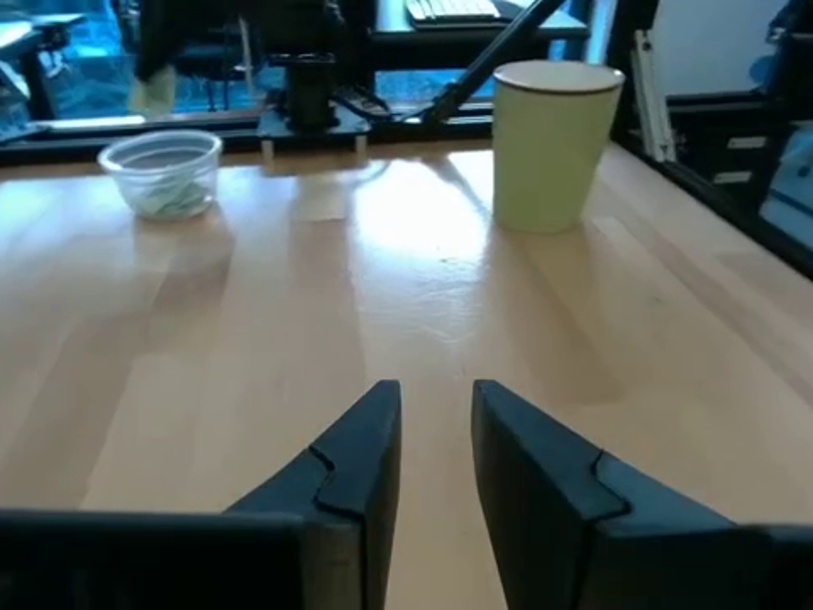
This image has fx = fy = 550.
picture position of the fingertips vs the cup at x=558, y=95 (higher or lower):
lower
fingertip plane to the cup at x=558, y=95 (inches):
12.6
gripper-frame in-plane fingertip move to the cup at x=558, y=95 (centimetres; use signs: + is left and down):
(-12.3, -6.7)
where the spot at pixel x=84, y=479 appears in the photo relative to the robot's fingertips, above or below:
below
